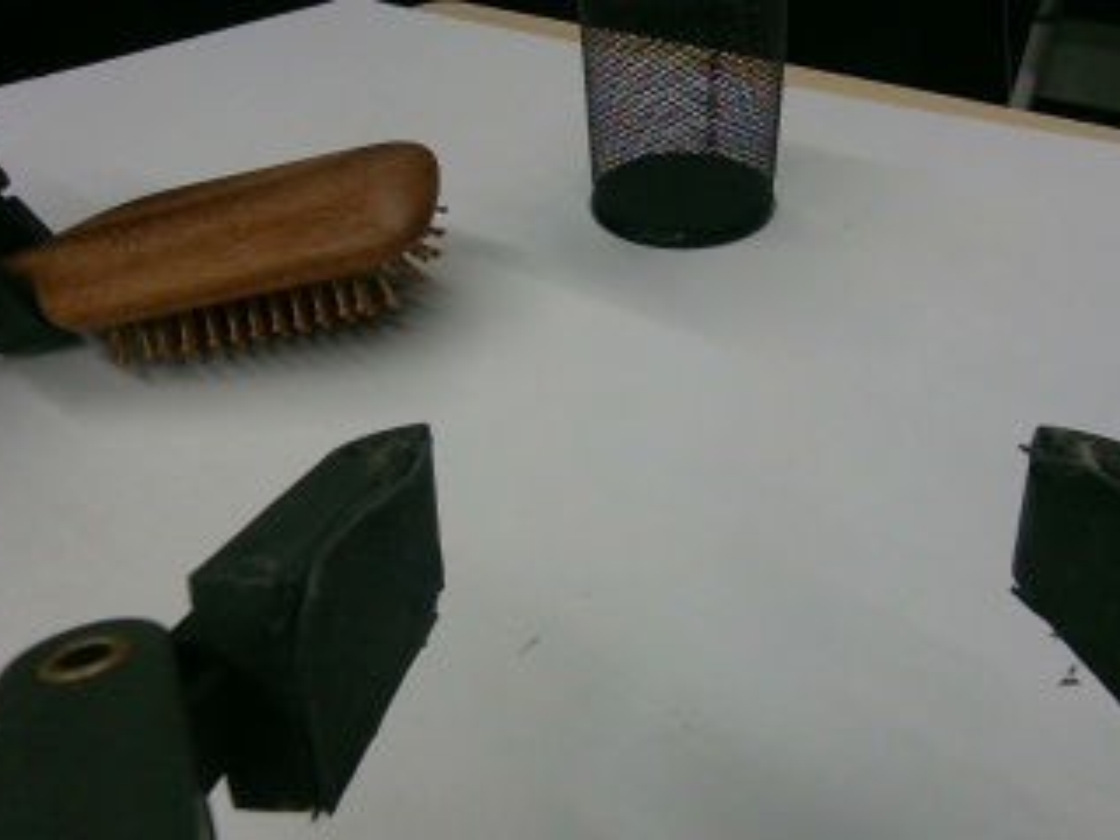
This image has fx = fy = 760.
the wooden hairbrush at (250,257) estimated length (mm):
128
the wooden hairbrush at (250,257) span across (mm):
59
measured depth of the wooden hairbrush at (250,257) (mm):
239
